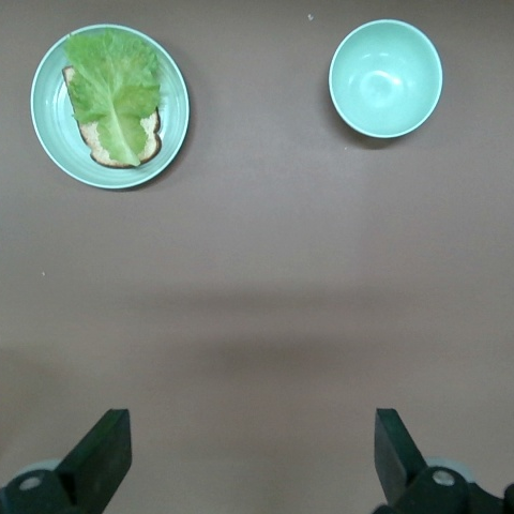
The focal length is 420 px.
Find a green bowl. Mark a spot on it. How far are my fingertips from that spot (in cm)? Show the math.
Where the fingertips would meet: pixel (253, 418), depth ≈ 16.4 cm
Green bowl: pixel (384, 78), depth ≈ 52.6 cm
Forward = object depth − fingertip depth = 52.6 − 16.4 = 36.2 cm
Right of the fingertips ≈ 14.4 cm
Down from the fingertips ≈ -29.5 cm
Straight-line distance = √(forward² + right² + down²) = √(36.2² + 14.4² + (-29.5)²) = 48.9 cm
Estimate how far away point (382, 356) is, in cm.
57.8
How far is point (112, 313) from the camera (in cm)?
57.4
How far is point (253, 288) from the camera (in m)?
0.566
